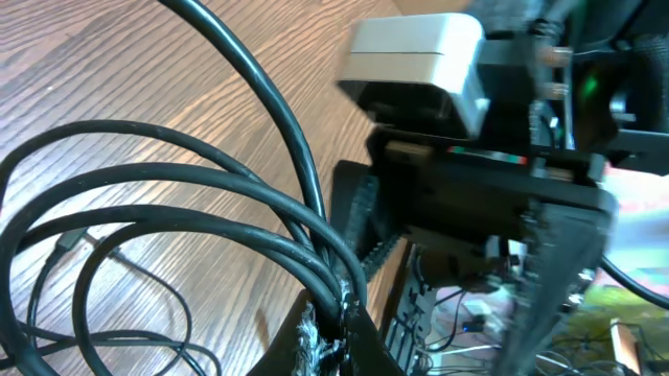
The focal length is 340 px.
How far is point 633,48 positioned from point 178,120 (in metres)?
0.374

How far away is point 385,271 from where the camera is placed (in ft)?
1.643

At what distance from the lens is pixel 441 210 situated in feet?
0.528

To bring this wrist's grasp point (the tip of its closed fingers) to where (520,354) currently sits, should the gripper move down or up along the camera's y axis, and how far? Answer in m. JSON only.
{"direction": "down", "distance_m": 0.020}

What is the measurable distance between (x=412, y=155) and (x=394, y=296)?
14.72 inches

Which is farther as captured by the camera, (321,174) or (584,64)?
(321,174)

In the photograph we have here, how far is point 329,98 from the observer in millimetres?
540

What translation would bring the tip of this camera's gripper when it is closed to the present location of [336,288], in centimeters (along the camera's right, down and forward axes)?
(0.1, -0.9, -1.1)

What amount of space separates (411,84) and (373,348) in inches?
2.77

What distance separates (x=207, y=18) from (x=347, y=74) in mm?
48

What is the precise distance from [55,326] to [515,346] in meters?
0.311

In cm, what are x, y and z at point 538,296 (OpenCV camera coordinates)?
(6.7, 3.6, 11.2)

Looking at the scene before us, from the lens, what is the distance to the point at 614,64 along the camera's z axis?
173 mm

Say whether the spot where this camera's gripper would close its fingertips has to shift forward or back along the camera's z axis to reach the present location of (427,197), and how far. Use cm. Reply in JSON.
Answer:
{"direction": "forward", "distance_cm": 6.5}

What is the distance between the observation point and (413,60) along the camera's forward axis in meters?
0.097

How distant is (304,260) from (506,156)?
0.103 meters

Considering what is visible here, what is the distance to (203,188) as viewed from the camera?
1.188 feet

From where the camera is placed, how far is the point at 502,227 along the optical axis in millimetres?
146

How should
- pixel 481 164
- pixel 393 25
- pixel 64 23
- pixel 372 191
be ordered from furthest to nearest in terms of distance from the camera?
pixel 64 23 → pixel 372 191 → pixel 481 164 → pixel 393 25

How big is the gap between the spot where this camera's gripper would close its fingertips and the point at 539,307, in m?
0.070

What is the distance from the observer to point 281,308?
14.95 inches

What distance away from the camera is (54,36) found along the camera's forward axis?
0.312 meters

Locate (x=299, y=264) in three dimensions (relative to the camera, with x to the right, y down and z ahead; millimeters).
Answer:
(-8, 18, 79)

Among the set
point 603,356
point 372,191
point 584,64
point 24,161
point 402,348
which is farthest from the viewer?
point 603,356

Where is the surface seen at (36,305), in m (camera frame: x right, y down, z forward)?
(-0.223, 0.087, 0.250)

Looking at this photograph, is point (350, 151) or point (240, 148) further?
point (350, 151)

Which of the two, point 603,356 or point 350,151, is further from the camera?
point 603,356
